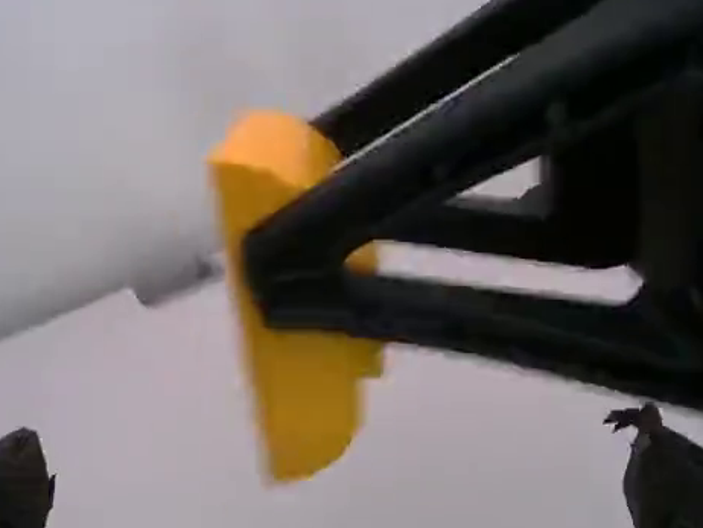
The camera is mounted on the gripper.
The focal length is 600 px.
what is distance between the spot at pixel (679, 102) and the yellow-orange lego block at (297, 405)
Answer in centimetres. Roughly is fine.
About 7 centimetres, straight-line.
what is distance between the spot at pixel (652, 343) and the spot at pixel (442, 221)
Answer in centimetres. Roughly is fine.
About 5 centimetres, straight-line.
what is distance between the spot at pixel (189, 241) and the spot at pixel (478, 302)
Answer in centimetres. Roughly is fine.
About 43 centimetres, straight-line.
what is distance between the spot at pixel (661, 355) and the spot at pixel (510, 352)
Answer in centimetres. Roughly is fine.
About 2 centimetres, straight-line.
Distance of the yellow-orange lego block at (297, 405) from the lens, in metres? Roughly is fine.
It's roughly 0.10 metres from the lens.
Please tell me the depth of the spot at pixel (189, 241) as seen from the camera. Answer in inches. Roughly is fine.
Depth: 19 inches.
